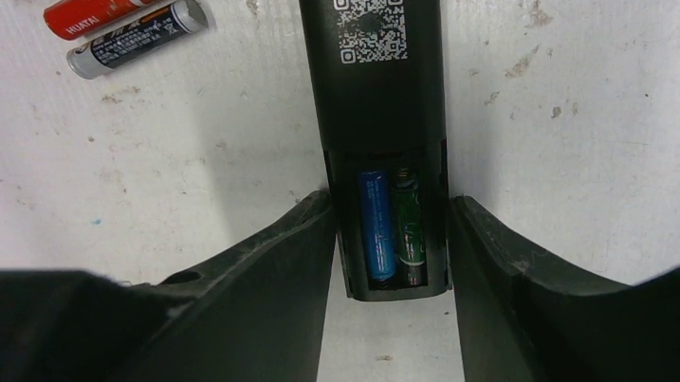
Query: If the photo were cut along a vertical line running between the dark battery at 174,21 and the blue battery at 373,180, which piece would hold the blue battery at 373,180, the left or right one?
Options: left | right
Result: right
Query: Suppose a gust pushed the blue battery at 373,180 rightward in the camera's view. Would that bring it nearer to the dark battery at 174,21 side to side?
Options: no | yes
Result: no
